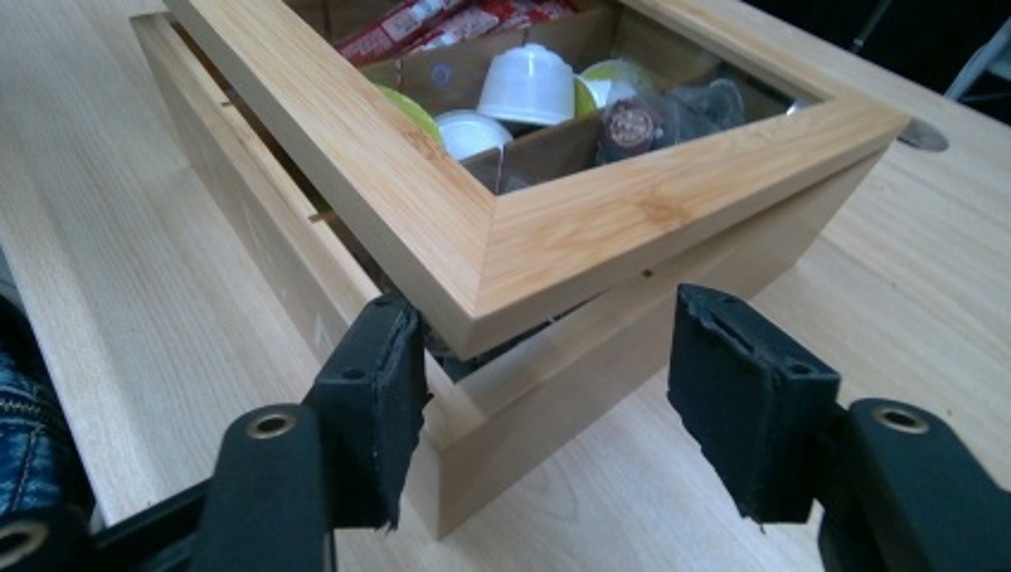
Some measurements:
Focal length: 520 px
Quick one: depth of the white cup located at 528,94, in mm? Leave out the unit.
223
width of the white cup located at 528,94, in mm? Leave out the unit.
39
